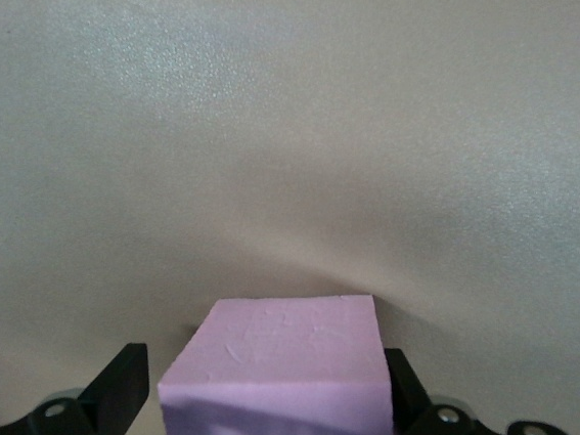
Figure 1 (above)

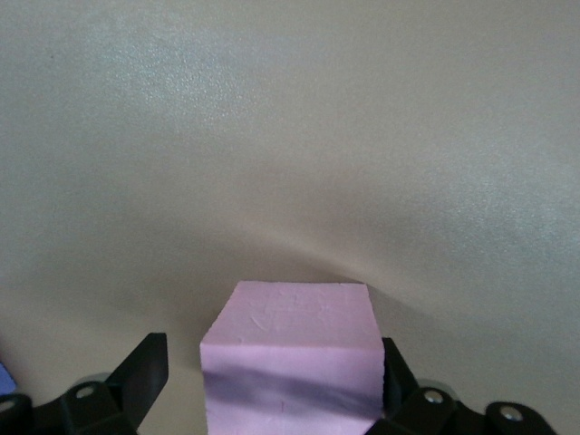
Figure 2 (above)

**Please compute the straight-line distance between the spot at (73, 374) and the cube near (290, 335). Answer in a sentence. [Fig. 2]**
That's roughly 6.0 inches.

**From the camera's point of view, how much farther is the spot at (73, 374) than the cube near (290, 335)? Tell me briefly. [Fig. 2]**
by 2.9 inches

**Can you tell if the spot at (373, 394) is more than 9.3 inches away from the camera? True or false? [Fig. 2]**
false

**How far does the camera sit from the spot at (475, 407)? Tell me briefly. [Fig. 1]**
6.4 inches from the camera.

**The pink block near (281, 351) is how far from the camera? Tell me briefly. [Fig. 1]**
About 4.6 inches.

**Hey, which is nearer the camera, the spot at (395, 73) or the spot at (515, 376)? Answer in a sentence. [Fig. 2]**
The spot at (395, 73) is closest.

